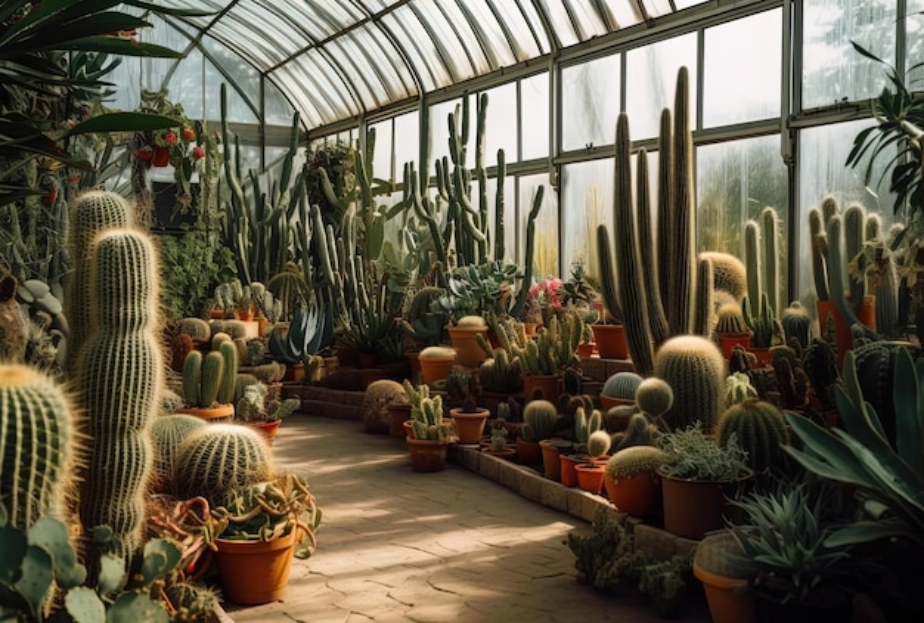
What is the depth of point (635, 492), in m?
4.238
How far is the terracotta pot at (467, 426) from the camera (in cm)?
634.8
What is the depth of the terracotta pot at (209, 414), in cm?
571.9
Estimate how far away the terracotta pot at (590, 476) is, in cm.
487.5
